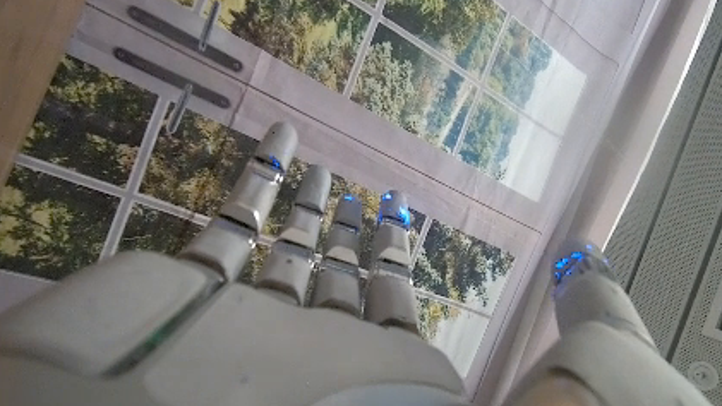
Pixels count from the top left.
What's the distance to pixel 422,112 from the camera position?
58.3 centimeters

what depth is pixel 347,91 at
54.6 centimeters

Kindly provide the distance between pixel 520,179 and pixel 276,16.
45.2 centimeters

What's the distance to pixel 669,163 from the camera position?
128.5 centimeters

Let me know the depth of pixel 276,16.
50.7 centimeters

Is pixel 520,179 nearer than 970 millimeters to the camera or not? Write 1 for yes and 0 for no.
1

